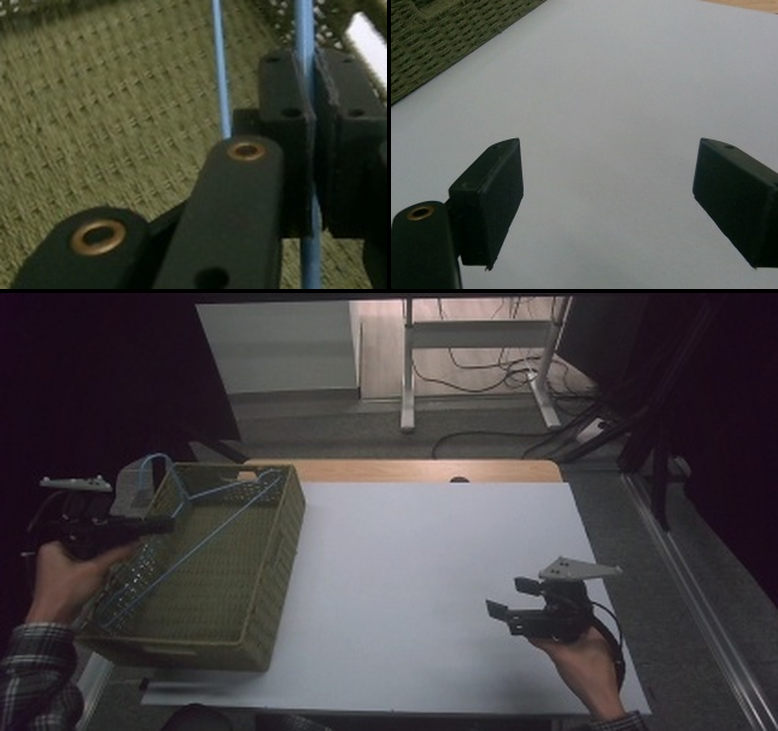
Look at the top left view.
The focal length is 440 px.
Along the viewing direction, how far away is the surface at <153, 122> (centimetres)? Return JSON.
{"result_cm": 29.9}

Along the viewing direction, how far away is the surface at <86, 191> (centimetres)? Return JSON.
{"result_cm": 27.5}

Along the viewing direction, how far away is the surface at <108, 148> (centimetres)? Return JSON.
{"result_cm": 28.8}

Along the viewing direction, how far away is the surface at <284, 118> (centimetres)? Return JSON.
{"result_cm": 8.3}

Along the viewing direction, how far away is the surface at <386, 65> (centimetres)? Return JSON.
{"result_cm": 34.6}

